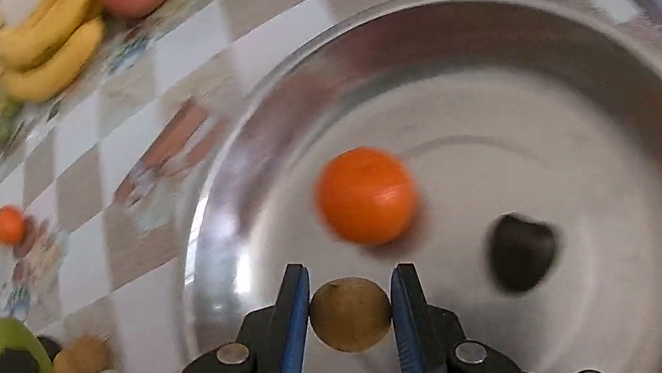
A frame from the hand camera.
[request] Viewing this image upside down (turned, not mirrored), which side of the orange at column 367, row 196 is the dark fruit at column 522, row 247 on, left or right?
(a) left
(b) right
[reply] a
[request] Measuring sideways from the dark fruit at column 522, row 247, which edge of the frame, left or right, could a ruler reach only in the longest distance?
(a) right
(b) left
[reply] b
